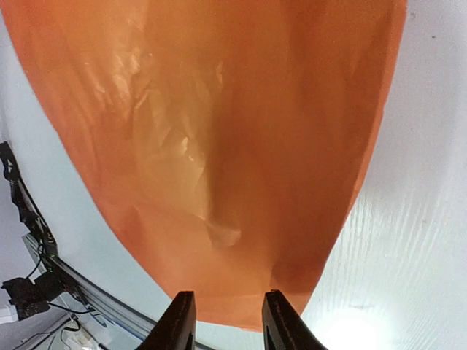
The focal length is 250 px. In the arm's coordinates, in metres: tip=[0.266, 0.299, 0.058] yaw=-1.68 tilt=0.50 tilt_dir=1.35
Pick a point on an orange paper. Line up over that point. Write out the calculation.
Orange paper: pixel (216, 123)
Going straight down, the gripper lands at: (281, 227)
Offset right in the picture ≈ -0.040 m
Offset up in the picture ≈ 0.057 m
Picture right, in the arm's axes = (cos(yaw), sin(yaw)) = (cos(-1.68), sin(-1.68)) = (-0.109, -0.994)
Picture up, in the arm's axes = (-sin(yaw), cos(yaw)) = (0.994, -0.109)
Move = offset right × picture right + offset up × picture up = -0.040 × (-0.109, -0.994) + 0.057 × (0.994, -0.109) = (0.061, 0.034) m
Target = tip + move = (0.266, 0.299) + (0.061, 0.034) = (0.327, 0.333) m
Distance to move = √(0.061² + 0.034²) = 0.070 m
Lined up already (within 0.02 m)? 0.070 ≥ 0.02, so no
